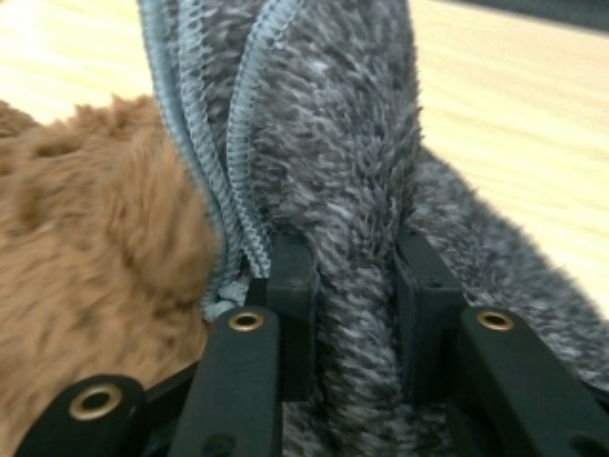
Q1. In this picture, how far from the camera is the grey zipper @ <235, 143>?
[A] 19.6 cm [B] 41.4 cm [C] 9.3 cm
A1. C

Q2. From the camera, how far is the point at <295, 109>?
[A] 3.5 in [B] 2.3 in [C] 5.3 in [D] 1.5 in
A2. A

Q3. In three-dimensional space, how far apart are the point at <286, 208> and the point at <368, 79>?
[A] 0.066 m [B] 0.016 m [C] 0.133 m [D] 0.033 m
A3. D

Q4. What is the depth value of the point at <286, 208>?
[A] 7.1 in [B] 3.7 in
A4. B

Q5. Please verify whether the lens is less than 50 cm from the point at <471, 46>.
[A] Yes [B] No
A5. A

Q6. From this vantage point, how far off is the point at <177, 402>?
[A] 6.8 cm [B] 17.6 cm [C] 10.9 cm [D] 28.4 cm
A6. A

